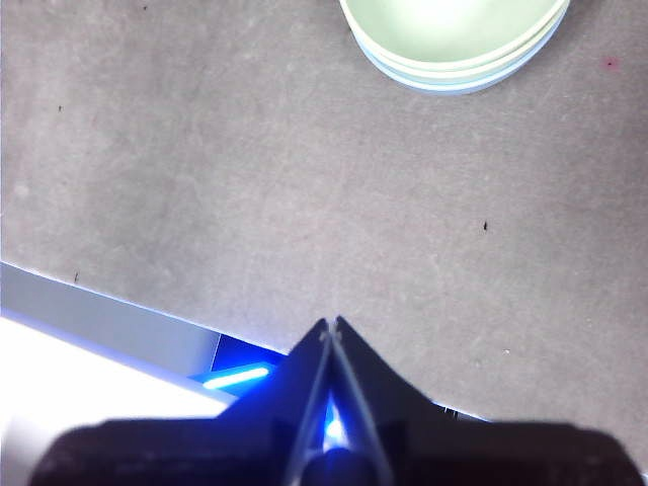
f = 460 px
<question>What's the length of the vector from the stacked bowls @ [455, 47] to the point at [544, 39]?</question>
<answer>~7.6 cm</answer>
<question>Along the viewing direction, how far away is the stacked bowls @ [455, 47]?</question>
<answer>~33.1 cm</answer>
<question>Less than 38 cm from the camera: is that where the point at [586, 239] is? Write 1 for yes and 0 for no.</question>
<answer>1</answer>
